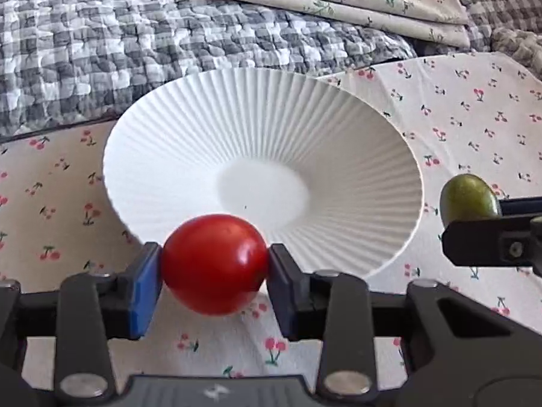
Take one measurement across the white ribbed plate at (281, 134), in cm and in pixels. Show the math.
Actual span ~ 21.7 cm
Opposite edges: (107, 137), (424, 191)
Span in pixels = sqrt((424 - 107)**2 + (191 - 137)**2) = 322 px
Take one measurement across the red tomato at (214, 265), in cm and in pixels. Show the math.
Actual span ~ 3.3 cm
Opposite edges: (214, 214), (214, 315)
Span in pixels = 315 - 214 = 101 px
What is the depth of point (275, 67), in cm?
41.3
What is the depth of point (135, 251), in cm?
28.4
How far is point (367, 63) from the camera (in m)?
0.427
